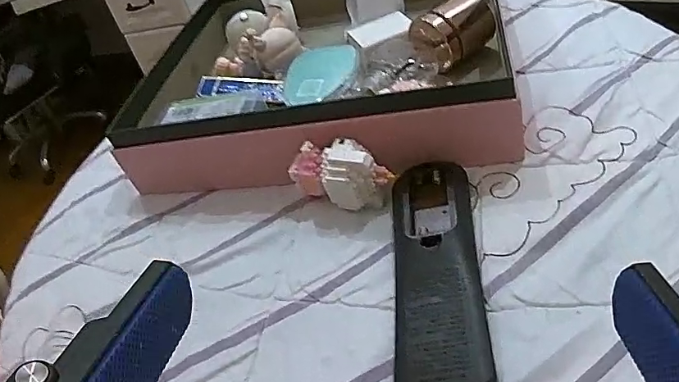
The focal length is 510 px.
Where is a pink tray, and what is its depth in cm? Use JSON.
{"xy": [224, 158], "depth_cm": 31.3}
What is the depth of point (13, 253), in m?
1.37
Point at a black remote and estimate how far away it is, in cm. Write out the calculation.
Pixel: (442, 301)
Endpoints: (394, 290), (483, 289)
Size in pixels = sqrt((483 - 394)^2 + (290 - 289)^2) = 89 px
Real size: about 4.2 cm
Distance from the camera = focal length * real size / size in pixels = 510 * 4.2 / 89 = 24.1 cm
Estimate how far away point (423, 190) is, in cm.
28.6
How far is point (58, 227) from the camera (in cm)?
32.8
